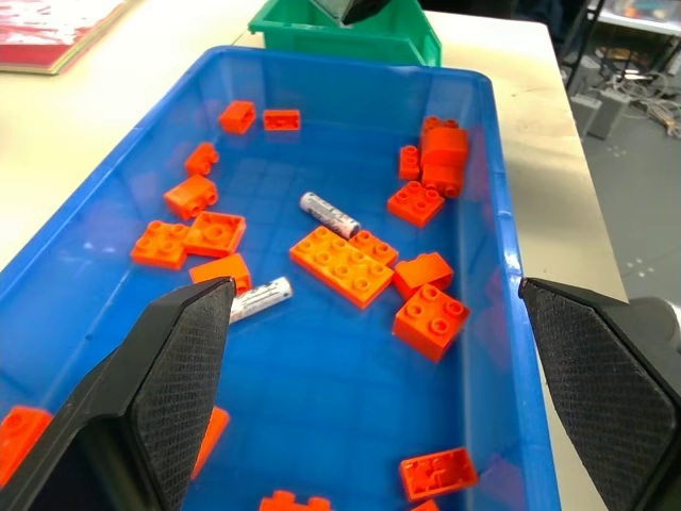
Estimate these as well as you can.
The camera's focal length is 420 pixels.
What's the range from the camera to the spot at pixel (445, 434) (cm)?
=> 20 centimetres
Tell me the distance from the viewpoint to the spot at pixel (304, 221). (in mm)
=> 291 millimetres
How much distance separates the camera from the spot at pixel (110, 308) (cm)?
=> 24 centimetres
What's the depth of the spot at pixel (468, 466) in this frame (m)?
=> 0.18 metres
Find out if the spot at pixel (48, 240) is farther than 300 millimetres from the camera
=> No
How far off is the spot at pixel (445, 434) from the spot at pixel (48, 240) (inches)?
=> 8 inches
